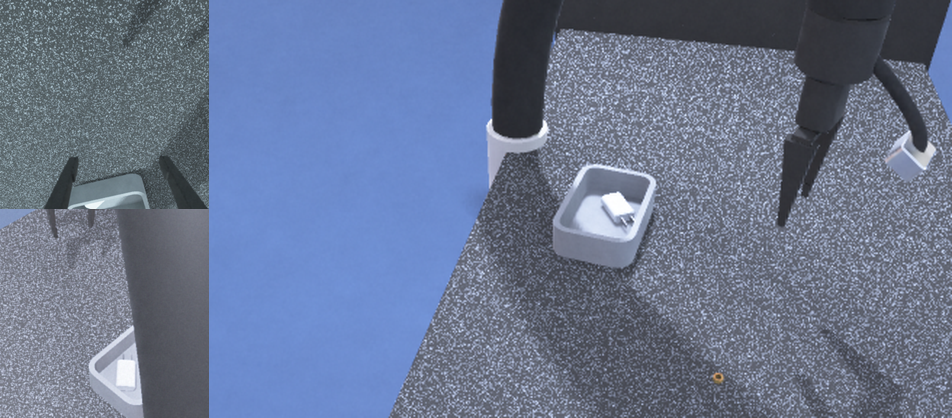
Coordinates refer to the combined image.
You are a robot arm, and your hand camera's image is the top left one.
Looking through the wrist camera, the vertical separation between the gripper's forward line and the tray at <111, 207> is 10.6 inches down.
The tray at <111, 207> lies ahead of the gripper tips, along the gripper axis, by 5.1 inches.
